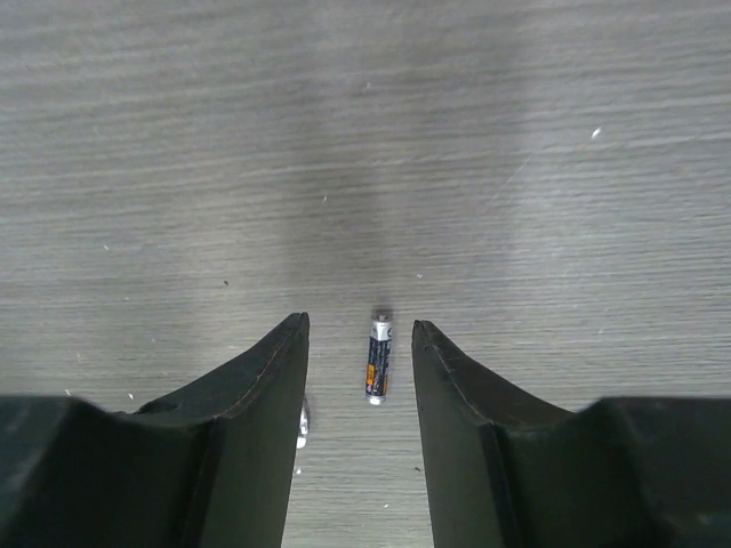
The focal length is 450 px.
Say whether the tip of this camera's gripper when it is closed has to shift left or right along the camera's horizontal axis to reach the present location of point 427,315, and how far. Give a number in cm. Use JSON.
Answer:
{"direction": "right", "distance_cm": 3.0}

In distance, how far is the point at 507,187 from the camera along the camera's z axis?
18.4cm

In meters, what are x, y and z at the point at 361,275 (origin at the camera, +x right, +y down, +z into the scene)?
(-0.003, 0.001, 0.199)

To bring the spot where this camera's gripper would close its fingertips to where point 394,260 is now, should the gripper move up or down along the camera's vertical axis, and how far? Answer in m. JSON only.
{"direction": "up", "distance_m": 0.024}

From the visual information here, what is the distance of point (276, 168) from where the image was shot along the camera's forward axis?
190 millimetres

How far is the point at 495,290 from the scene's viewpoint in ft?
0.643

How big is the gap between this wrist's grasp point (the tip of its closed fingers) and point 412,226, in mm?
61

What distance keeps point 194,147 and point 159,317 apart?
8.3cm

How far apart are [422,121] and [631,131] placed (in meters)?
0.082

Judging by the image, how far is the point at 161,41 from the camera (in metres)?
0.180

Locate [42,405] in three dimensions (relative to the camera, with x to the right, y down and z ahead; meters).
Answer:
(-0.025, 0.010, 0.034)

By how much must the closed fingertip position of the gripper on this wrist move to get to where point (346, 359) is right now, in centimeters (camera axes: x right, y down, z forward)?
(-0.7, 2.2, 6.2)

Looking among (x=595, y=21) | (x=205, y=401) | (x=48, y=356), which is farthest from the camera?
(x=48, y=356)

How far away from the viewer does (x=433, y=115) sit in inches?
7.03

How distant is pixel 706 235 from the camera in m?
0.182

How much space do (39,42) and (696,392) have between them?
0.323 m

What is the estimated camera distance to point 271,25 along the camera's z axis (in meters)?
0.175

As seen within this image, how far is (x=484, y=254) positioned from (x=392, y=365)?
0.067m

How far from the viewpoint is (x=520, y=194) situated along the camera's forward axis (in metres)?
0.184

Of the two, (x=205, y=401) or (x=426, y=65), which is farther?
(x=426, y=65)

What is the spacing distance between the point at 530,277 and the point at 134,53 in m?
0.191

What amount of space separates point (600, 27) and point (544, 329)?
12.2 cm

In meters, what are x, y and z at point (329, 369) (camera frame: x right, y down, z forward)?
(-0.018, 0.046, 0.213)

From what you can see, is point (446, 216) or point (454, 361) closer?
point (454, 361)

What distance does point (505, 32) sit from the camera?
0.552ft

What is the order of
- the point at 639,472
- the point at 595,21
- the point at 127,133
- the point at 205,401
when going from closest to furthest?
the point at 639,472 → the point at 205,401 → the point at 595,21 → the point at 127,133
